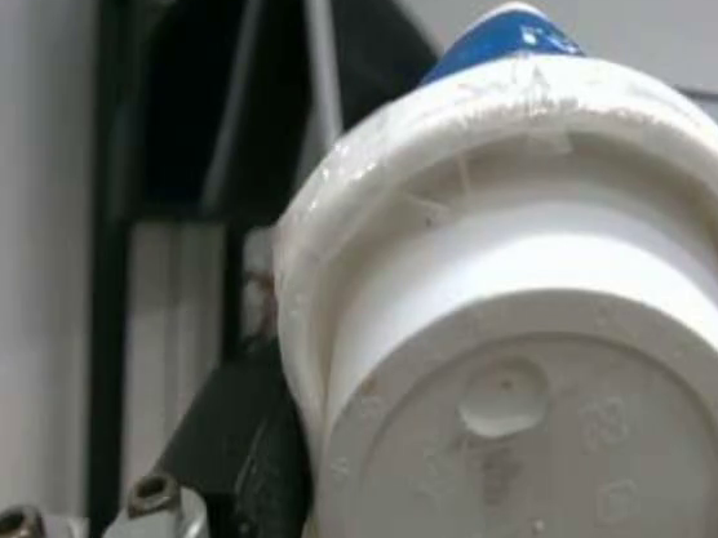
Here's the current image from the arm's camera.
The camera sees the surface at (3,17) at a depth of 80.6 centimeters.
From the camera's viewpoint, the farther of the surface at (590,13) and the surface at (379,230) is the surface at (590,13).
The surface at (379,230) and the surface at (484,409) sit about 2.5 centimeters from each other.
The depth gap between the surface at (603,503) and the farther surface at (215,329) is 134.1 centimeters.
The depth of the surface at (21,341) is 86.8 centimeters.
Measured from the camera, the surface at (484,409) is 8.8 centimeters away.
